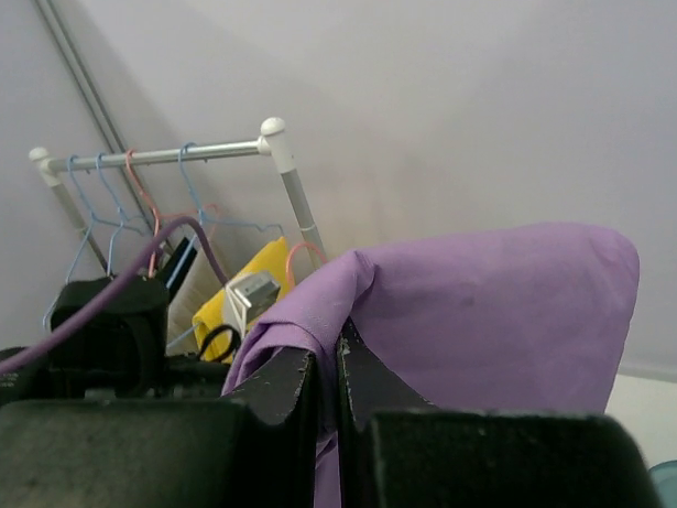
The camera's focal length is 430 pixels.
> Could you estimate how far the cloth at [481, 310] is from the camera, in mm? Tell me briefly.
About 162 mm from the camera.
> how far apart the spot at pixel [86, 121] and the cloth at [481, 310]
[mm] Tell me briefly.
roughly 936 mm
> Which one is more distant from the lens: the spot at pixel [102, 209] or the spot at pixel [119, 25]? Tell me briefly.
The spot at pixel [102, 209], I'd say.
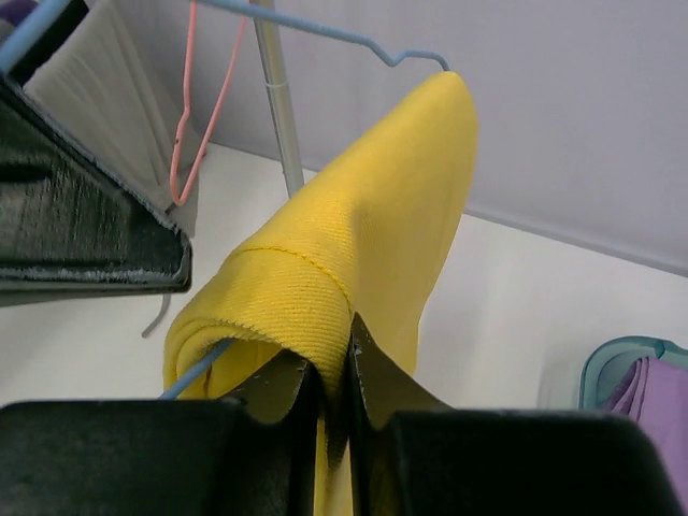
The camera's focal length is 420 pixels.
> Could you estimate how far the yellow trousers at [371, 215] is from the camera, in mm? Tell me briefly.
About 152 mm from the camera.
> how far apart the yellow trousers at [371, 215] and the spot at pixel [45, 242]
[mm] Tell me briefly.
roughly 99 mm
> Which one is more distant from the lens: the spot at pixel [45, 242] or the spot at pixel [510, 192]? Tell me briefly.
The spot at pixel [510, 192], I'd say.
